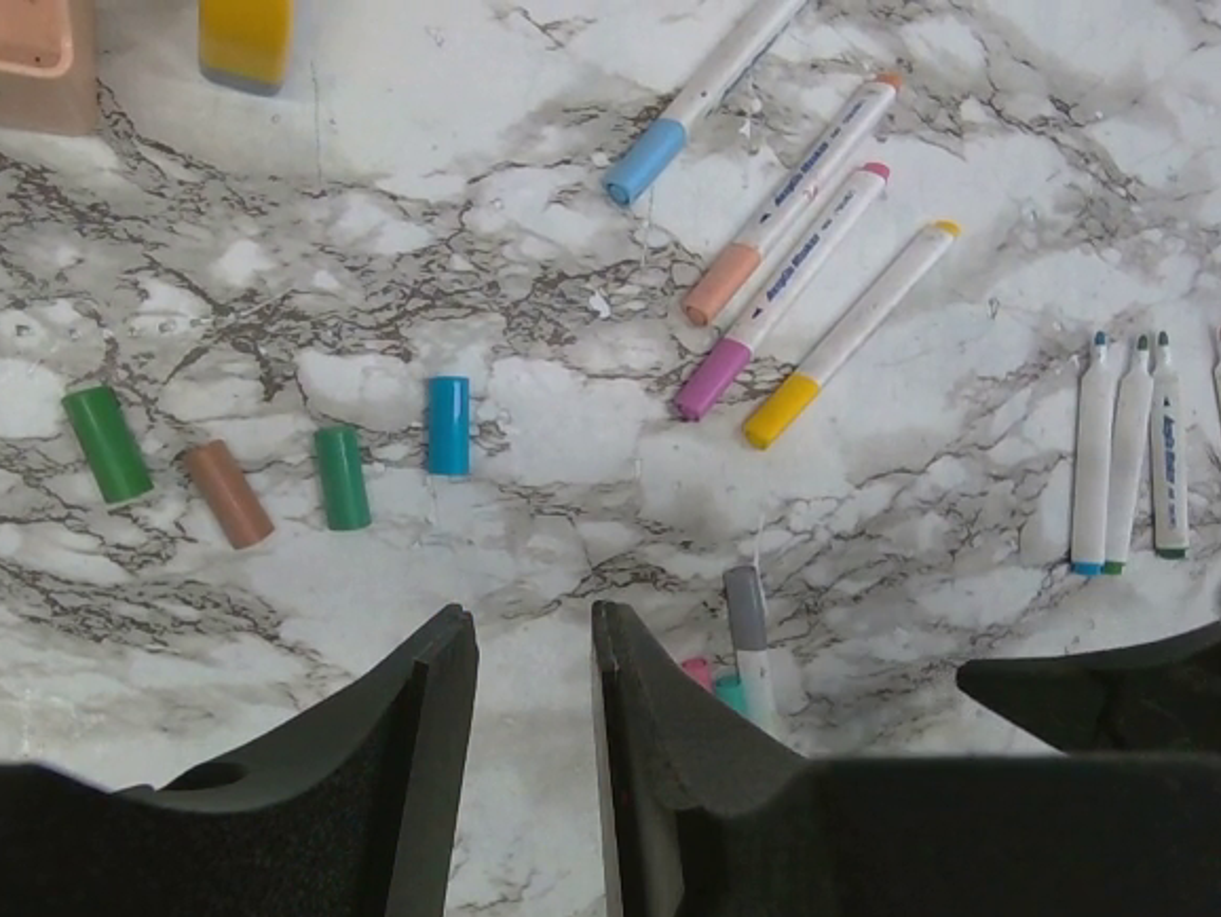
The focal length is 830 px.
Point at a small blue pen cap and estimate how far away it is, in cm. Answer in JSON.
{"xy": [660, 142], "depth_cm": 26.9}
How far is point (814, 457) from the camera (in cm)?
32.1
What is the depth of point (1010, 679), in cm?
29.6
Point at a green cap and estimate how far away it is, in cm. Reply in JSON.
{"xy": [110, 448], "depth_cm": 21.6}
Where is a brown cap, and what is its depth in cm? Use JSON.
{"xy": [214, 470], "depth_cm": 22.8}
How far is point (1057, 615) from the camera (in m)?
0.388
